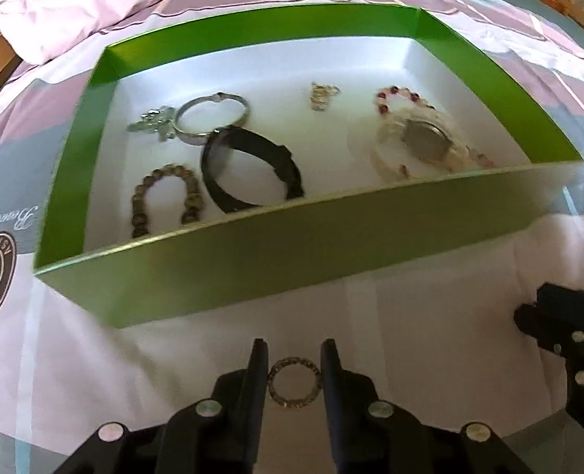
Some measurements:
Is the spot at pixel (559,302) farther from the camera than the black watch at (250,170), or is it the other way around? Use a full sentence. Of the spot at pixel (559,302) and the black watch at (250,170), the more remote from the camera is the black watch at (250,170).
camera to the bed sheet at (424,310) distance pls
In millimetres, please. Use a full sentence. In camera coordinates, the bed sheet at (424,310) has a depth of 158 mm.
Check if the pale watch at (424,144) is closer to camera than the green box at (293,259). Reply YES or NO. NO
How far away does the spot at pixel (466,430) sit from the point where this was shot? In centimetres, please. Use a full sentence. The estimated depth of the spot at pixel (466,430) from the camera is 6.1 cm.
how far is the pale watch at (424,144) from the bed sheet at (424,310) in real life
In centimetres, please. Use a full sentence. The bed sheet at (424,310) and the pale watch at (424,144) sit about 11.1 cm from each other.
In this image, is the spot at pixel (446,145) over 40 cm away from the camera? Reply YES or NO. NO
